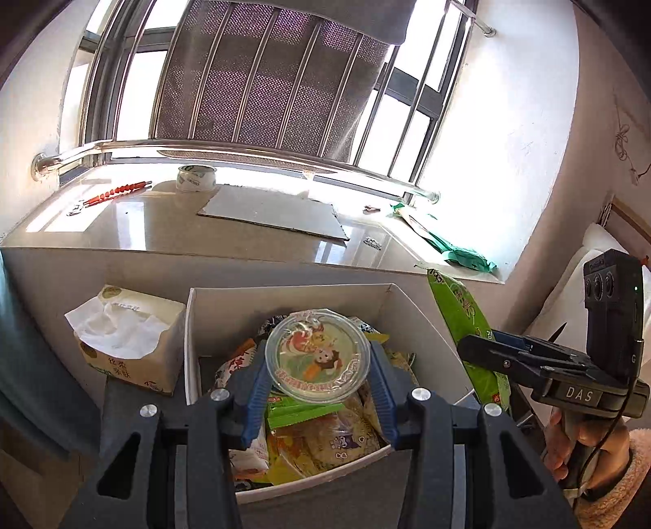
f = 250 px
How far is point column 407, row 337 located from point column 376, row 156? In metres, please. 0.632 m
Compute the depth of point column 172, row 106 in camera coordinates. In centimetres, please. 46.9 cm
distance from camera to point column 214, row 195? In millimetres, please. 478 mm
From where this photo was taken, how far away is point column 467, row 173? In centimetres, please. 70.5 cm
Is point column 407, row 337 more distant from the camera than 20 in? no
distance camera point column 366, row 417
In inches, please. 10.4 in
